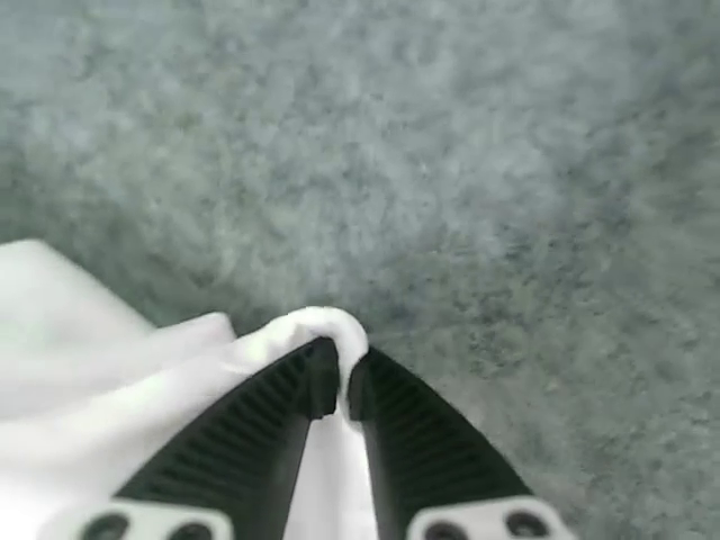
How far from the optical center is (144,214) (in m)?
0.112

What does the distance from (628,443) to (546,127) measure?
0.090 meters

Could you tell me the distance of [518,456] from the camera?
0.461 feet

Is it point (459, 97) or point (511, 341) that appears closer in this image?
point (459, 97)

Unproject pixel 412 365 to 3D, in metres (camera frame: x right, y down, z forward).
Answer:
(0.011, 0.024, 0.128)

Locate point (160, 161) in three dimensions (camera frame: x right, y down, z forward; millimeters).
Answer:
(-44, -23, 107)

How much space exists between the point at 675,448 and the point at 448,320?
0.076 m

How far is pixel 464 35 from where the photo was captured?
0.098 m

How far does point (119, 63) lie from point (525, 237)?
0.092 meters

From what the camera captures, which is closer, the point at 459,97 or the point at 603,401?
the point at 459,97

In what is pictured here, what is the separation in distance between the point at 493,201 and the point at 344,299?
0.041 meters

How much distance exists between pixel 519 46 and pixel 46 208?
0.345 feet

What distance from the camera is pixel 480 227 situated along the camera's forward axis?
113 millimetres

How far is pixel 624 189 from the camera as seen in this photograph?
11.0 centimetres

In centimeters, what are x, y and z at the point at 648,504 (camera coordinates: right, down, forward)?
(8.1, 6.8, 14.8)

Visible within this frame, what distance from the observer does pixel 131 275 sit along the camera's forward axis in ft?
0.388

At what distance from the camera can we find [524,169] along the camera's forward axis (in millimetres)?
108

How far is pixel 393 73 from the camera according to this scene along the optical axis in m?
0.100

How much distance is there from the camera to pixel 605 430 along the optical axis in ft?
0.449

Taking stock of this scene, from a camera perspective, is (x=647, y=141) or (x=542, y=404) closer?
(x=647, y=141)

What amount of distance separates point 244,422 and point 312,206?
0.154ft
